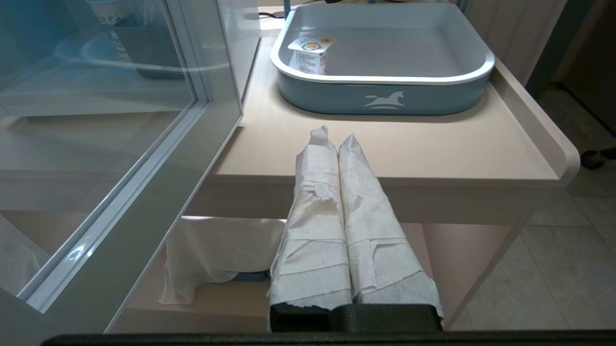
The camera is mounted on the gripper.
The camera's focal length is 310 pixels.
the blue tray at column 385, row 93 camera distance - 443 millimeters
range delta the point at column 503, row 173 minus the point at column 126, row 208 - 121 millimeters
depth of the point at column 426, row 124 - 449 millimeters
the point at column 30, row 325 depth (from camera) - 181 millimeters
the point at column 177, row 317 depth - 798 millimeters
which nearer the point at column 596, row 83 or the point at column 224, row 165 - the point at column 224, row 165
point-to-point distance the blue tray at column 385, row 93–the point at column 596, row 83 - 2234 millimeters
